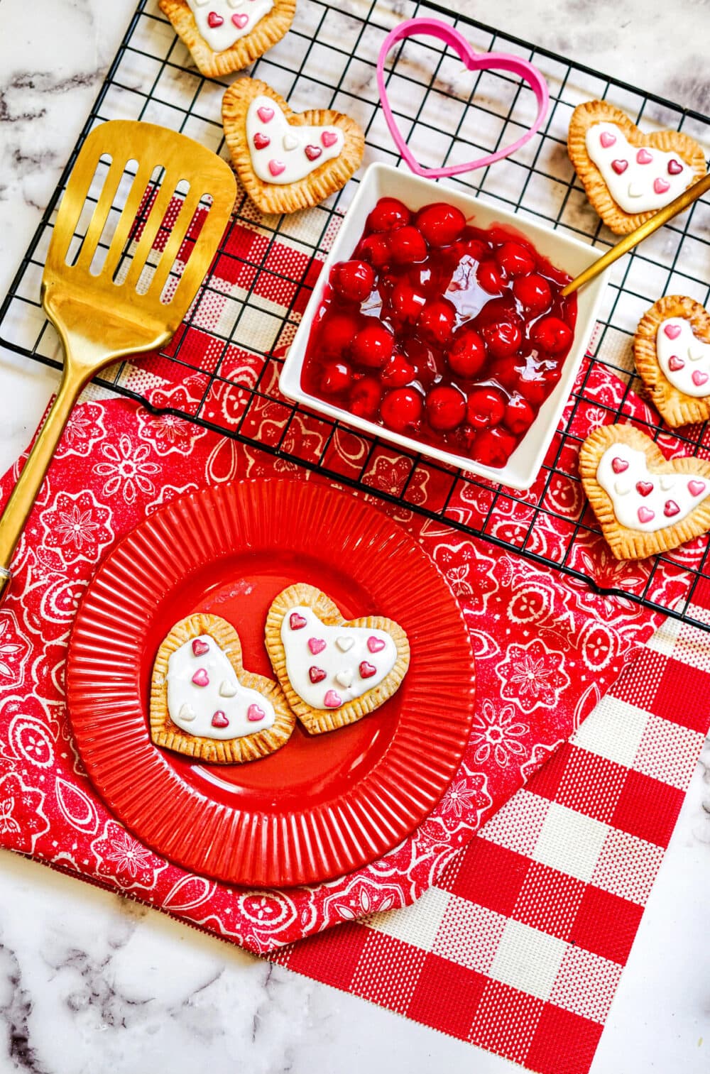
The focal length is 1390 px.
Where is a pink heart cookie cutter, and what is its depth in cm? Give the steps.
Location: (471, 66)
Endpoints: (381, 48), (538, 128)
Span in pixels = sqrt((538 - 381)^2 + (128 - 48)^2) = 176 px
Physical span: about 9.5 cm
Depth = focal length * physical span / span in pixels = 1390 * 9.5 / 176 = 75.0 cm
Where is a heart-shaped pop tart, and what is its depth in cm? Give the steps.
Location: (214, 697)
Endpoints: (167, 634), (260, 756)
Span in pixels = sqrt((260 - 167)^2 + (756 - 634)^2) = 153 px
Physical span: about 8.1 cm
Depth = focal length * physical span / span in pixels = 1390 * 8.1 / 153 = 73.6 cm
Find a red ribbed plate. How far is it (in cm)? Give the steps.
Location: (308, 772)
Endpoints: (196, 495), (343, 872)
Span in pixels = sqrt((343 - 196)^2 + (872 - 495)^2) = 405 px
Physical span: about 21.8 cm
Depth = focal length * physical span / span in pixels = 1390 * 21.8 / 405 = 74.8 cm
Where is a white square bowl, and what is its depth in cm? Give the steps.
Location: (476, 216)
Endpoints: (357, 194), (550, 439)
Span in pixels = sqrt((550 - 357)^2 + (439 - 194)^2) = 312 px
Physical span: about 16.1 cm
Depth = focal length * physical span / span in pixels = 1390 * 16.1 / 312 = 71.7 cm
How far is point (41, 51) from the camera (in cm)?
78.9
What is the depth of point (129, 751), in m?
0.738
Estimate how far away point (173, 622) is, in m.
0.756
